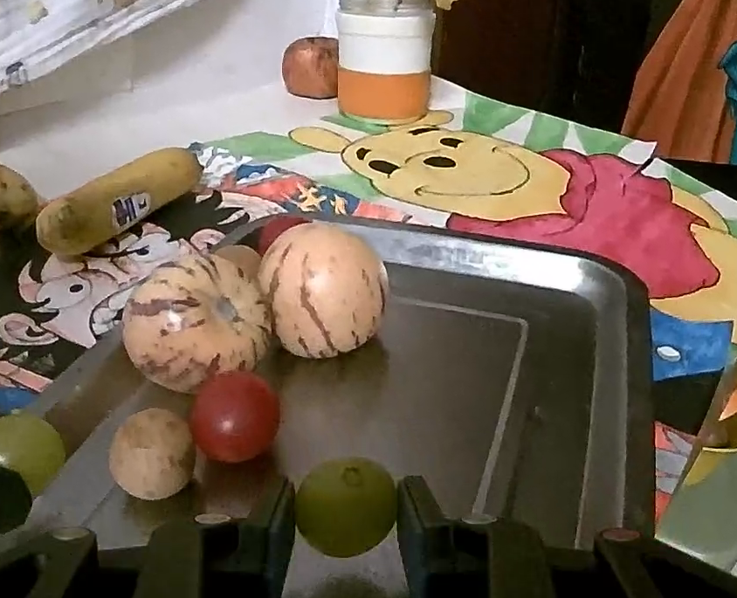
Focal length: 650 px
checking depth order, pixel (464, 2) or pixel (668, 311) nearer the camera?
=> pixel (668, 311)
Pick the farther one: pixel (481, 11) or pixel (534, 311).
=> pixel (481, 11)
how far away is pixel (541, 270) from the camera in this shot
A rough figure will do.
=> 31 cm
Can you tell me whether pixel (372, 592) or pixel (588, 330) is closer to the camera?
=> pixel (372, 592)
Tell me the distance between pixel (481, 11) and pixel (534, 311). A rough figure will do.
=> 44 cm
